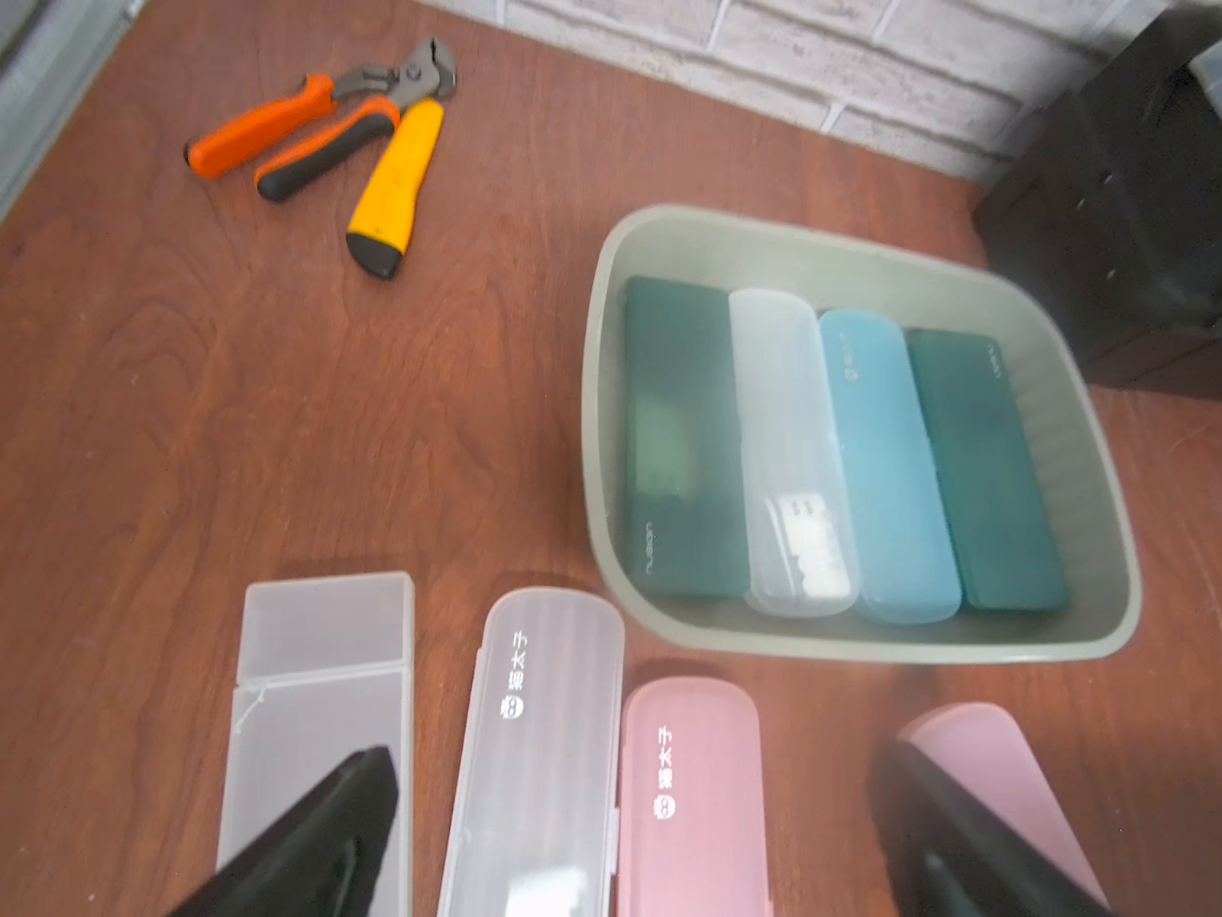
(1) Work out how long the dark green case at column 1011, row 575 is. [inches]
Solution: It's about 7.6 inches long.
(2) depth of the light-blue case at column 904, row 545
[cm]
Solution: The camera is 33.3 centimetres from the light-blue case at column 904, row 545.
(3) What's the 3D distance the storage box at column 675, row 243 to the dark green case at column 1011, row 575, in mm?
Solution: They're about 300 millimetres apart.
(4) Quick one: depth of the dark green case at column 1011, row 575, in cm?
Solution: Roughly 33.3 centimetres.
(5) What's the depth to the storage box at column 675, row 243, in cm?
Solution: The depth is 34.5 centimetres.
